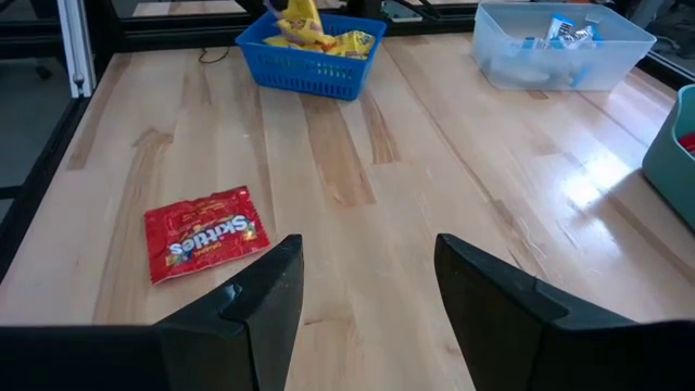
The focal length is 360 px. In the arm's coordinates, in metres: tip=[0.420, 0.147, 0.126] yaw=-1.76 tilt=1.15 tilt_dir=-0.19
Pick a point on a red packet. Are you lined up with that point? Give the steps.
Red packet: pixel (204, 234)
Spot straight below the gripper: (365, 389)
Error right in the image ≈ -0.117 m
Error up in the image ≈ 0.103 m
Image right, in the arm's axes = (cos(yaw), sin(yaw)) = (cos(-1.76), sin(-1.76)) = (-0.188, -0.982)
Image up, in the arm's axes = (-sin(yaw), cos(yaw)) = (0.982, -0.188)
Move = error right · image right + error up · image up = -0.117 · (-0.188, -0.982) + 0.103 · (0.982, -0.188) = (0.123, 0.096) m
New position = tip + move = (0.420, 0.147) + (0.123, 0.096) = (0.543, 0.243) m
Distance to move = √(0.123² + 0.096²) = 0.156 m
Lined up (within 0.02 m)? 0.156 ≥ 0.02, so no
